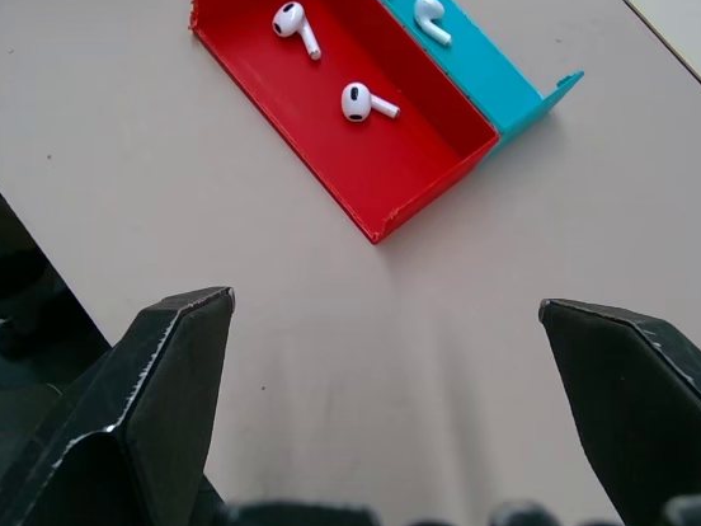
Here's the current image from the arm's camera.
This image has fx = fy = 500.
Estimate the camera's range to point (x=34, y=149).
Its depth is about 8.7 inches.
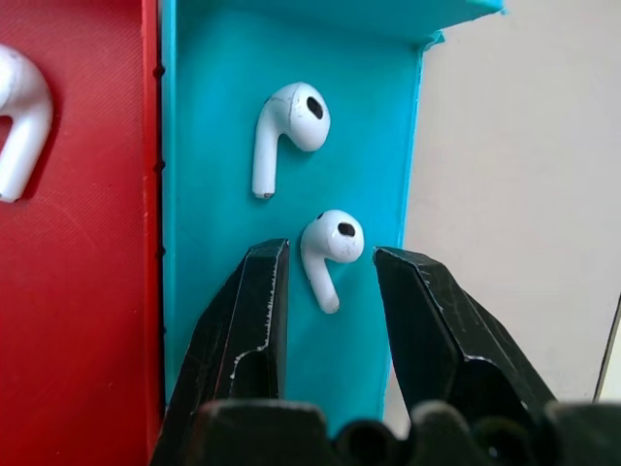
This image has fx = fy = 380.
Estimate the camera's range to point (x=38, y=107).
Its depth is about 3.1 inches.
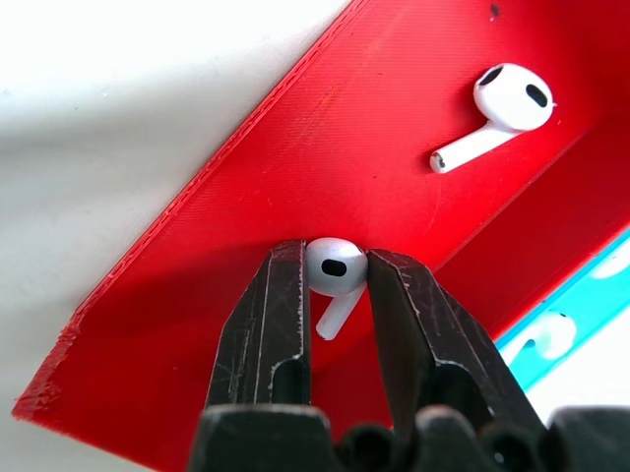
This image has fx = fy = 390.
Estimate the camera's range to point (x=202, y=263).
Its depth is about 4.0 inches.
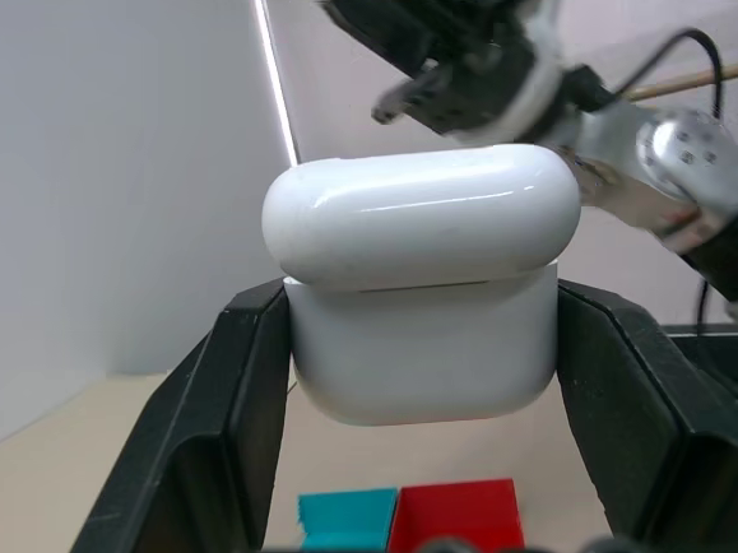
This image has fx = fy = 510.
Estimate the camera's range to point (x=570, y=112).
Its depth is about 9.5 inches.
